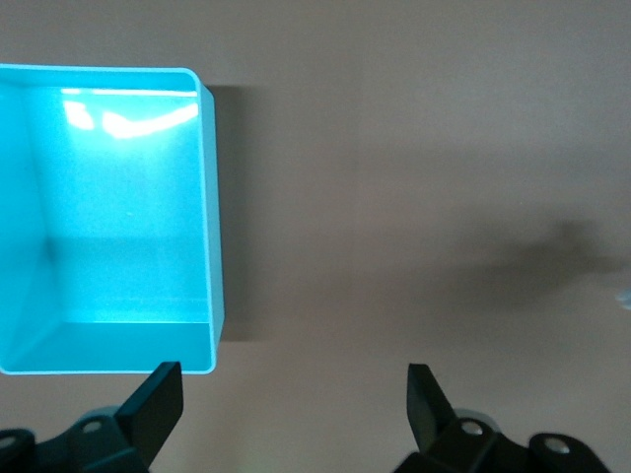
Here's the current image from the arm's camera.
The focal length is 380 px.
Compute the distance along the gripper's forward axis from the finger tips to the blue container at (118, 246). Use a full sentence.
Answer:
The forward offset of the blue container at (118, 246) from the gripper's fingertips along the gripper's pointing direction is 33 cm.
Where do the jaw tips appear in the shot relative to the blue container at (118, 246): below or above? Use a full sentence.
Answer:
The jaw tips appear below the blue container at (118, 246) in the shot.
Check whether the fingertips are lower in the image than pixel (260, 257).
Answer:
Yes.
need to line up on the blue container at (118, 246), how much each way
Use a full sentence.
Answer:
Before approaching the blue container at (118, 246), the arm must first move 25 cm left and 3 cm up.
